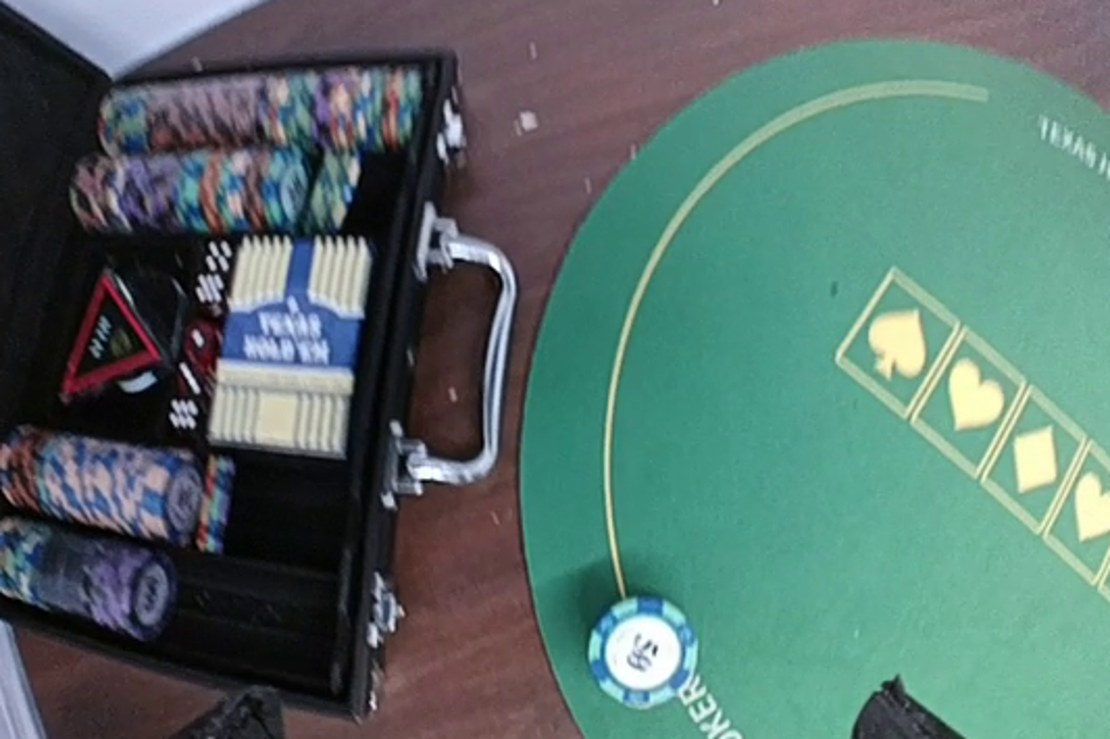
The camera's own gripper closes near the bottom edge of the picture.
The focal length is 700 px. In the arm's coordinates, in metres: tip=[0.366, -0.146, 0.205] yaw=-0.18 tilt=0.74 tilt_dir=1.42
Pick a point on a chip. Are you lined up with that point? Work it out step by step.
Chip: at (640, 646)
Spot straight below the gripper: (583, 651)
Gap right in the picture ≈ 0.021 m
Gap up in the picture ≈ 0.002 m
Picture right, in the arm's axes = (cos(yaw), sin(yaw)) = (cos(-0.18), sin(-0.18)) = (0.984, -0.179)
Picture up, in the arm's axes = (-sin(yaw), cos(yaw)) = (0.179, 0.984)
Move = gap right · picture right + gap up · picture up = 0.021 · (0.984, -0.179) + 0.002 · (0.179, 0.984) = (0.021, -0.002) m
Target = tip + move = (0.366, -0.146) + (0.021, -0.002) = (0.387, -0.148) m
Distance to move = √(0.021² + (-0.002)²) = 0.021 m
Lined up (within 0.02 m)? 0.021 ≥ 0.02, so no
